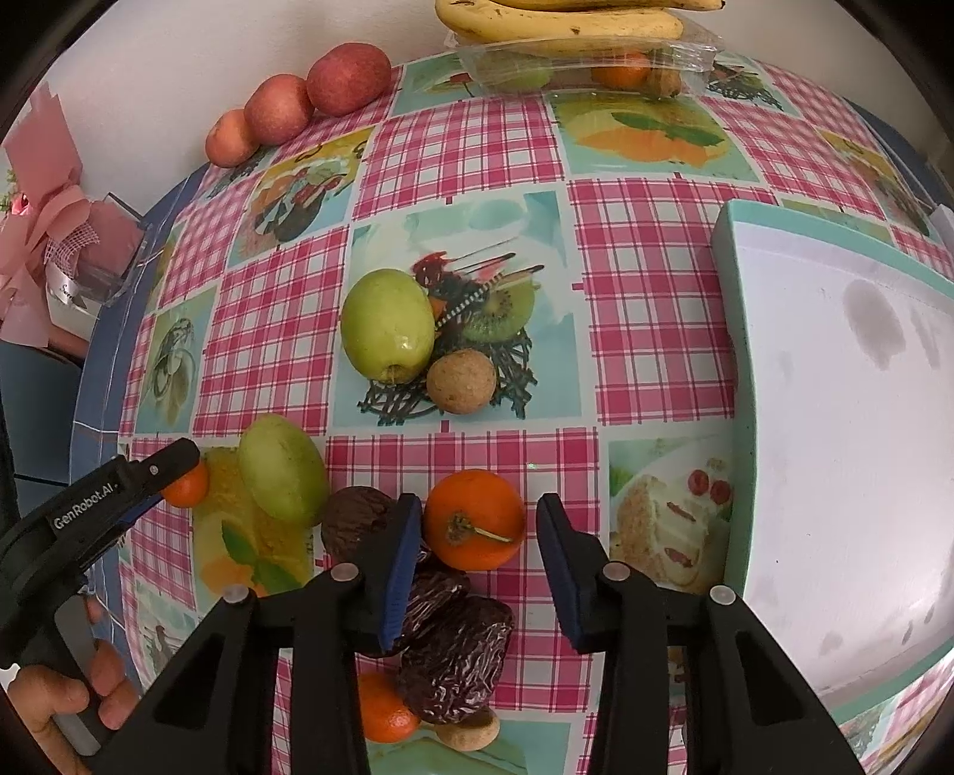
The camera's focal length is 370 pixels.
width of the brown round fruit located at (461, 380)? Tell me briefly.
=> Best guess: 27 millimetres.
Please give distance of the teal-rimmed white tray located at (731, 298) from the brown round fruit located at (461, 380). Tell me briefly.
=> Looks like 111 millimetres.
